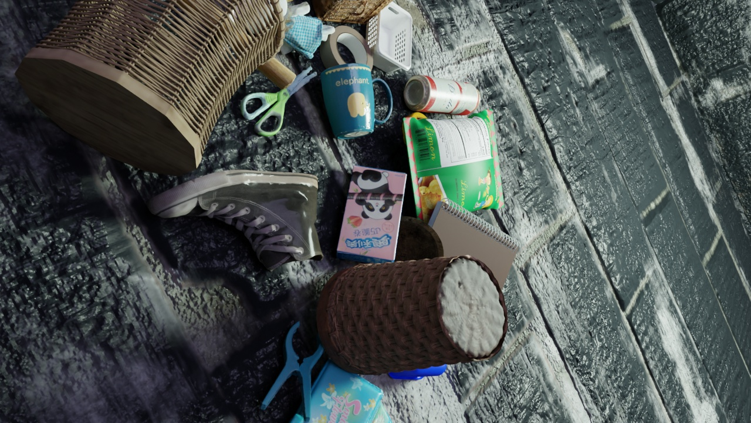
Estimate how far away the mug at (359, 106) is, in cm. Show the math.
Edge pixels: (356, 63), (356, 138)
Physical span parallel to the image plane ≈ 12.0 cm
Span in pixels = 138 - 63 = 75 px
Focal length ≈ 540 px
Depth = focal length · physical span / span in pixels = 540 · 12.0 / 75 = 86.4 cm
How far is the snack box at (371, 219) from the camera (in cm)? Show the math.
Edge pixels: (378, 168), (364, 262)
Physical span parallel to the image plane ≈ 14.7 cm
Span in pixels = √((378 - 364)² + (262 - 168)²) = 95 px
Depth = focal length · physical span / span in pixels = 540 · 14.7 / 95 = 83.6 cm
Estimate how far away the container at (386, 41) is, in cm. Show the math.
Edge pixels: (391, 1), (389, 73)
Physical span parallel to the image plane ≈ 13.1 cm
Span in pixels = √((391 - 389)² + (73 - 1)²) = 72 px
Depth = focal length · physical span / span in pixels = 540 · 13.1 / 72 = 98.2 cm
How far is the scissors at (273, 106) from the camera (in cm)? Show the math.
Edge pixels: (240, 109), (317, 75)
Physical span parallel to the image plane ≈ 12.8 cm
Span in pixels = √((317 - 240)² + (109 - 75)²) = 84 px
Depth = focal length · physical span / span in pixels = 540 · 12.8 / 84 = 82.3 cm
